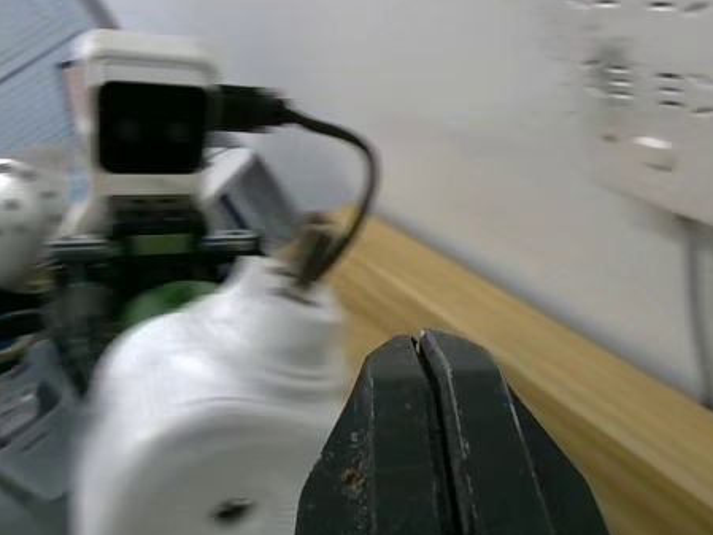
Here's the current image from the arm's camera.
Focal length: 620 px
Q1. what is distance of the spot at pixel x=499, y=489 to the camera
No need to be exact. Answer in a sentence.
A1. From the viewpoint of this photo, the spot at pixel x=499, y=489 is 6 centimetres away.

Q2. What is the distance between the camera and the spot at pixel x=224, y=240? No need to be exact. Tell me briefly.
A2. The depth of the spot at pixel x=224, y=240 is 25 centimetres.

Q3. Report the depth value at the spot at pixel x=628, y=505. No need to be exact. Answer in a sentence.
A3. The spot at pixel x=628, y=505 is at a depth of 37 centimetres.

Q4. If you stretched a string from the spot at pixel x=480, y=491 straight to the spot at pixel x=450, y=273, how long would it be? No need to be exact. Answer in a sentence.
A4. The straight-line distance between the spot at pixel x=480, y=491 and the spot at pixel x=450, y=273 is 55 centimetres.

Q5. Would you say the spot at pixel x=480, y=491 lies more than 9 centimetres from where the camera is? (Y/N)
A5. N.

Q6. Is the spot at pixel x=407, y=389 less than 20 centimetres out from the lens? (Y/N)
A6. Y.

